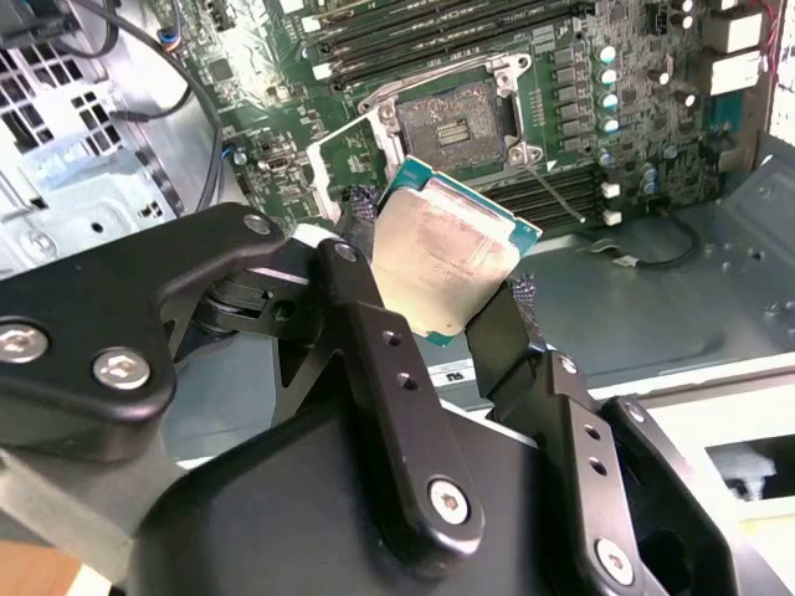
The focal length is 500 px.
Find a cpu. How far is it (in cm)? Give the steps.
Position in the image: (441, 253)
Edge pixels: (375, 221), (495, 291)
Span in the image = √((495 - 375)² + (291 - 221)²) = 139 px
Real span ≈ 4.2 cm
Distance = focal length · real span / span in the image = 500 · 4.2 / 139 = 15.1 cm
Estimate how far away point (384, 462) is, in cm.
6.5
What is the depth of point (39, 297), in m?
0.064
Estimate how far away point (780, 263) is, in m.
0.233
